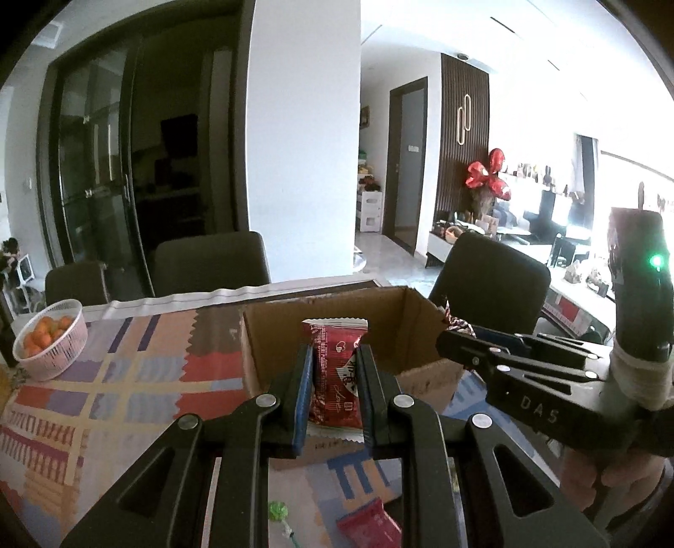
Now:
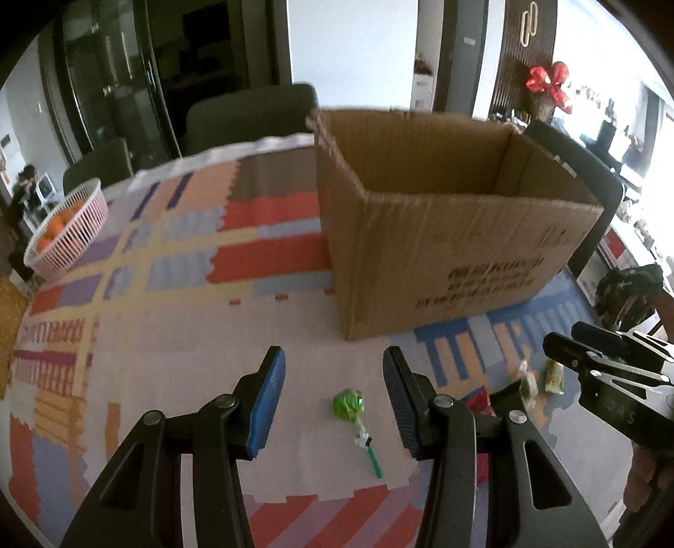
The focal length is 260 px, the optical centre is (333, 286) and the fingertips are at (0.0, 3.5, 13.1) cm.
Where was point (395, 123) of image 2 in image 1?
[300, 313]
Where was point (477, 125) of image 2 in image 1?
[377, 293]
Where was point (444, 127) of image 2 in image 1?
[345, 303]
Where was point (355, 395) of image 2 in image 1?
[279, 505]
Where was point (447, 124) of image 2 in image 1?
[348, 298]
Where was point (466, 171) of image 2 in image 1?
[369, 331]
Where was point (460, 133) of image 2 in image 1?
[361, 303]
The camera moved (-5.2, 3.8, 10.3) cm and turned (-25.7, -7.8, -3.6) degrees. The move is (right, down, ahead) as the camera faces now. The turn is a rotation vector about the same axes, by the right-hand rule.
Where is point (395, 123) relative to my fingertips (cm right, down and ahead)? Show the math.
Same point in image 1: (300, 313)
Lens distortion: too large to triangulate
Depth by eye ≈ 20.1 cm
Right of the camera ≈ 5.7 cm
Down from the camera ≈ -15.1 cm
From the fingertips = (right, down, depth) - fingertips = (5.7, -15.1, 20.1) - (0.0, 3.5, 13.1) = (5.7, -18.6, 7.0) cm
Is that point where the fingertips would close? no
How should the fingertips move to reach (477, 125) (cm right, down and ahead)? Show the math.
Same point in image 1: (377, 293)
Lens distortion: too large to triangulate
Depth by eye ≈ 20.2 cm
Right of the camera ≈ 15.1 cm
Down from the camera ≈ -16.9 cm
From the fingertips = (right, down, depth) - fingertips = (15.1, -16.9, 20.2) - (0.0, 3.5, 13.1) = (15.1, -20.4, 7.1) cm
Is that point where the fingertips would close? no
